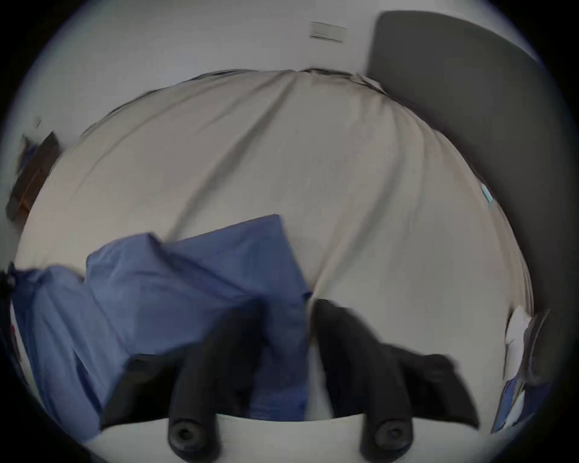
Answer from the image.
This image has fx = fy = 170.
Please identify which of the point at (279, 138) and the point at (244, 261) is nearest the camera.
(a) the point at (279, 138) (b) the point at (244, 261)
b
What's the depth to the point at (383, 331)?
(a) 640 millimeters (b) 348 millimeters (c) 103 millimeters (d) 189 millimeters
c
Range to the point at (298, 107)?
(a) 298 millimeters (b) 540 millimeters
a
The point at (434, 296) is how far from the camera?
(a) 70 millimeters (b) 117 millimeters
b
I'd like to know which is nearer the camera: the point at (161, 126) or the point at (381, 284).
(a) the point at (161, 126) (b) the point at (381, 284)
b
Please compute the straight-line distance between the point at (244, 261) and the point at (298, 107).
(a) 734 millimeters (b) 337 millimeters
b
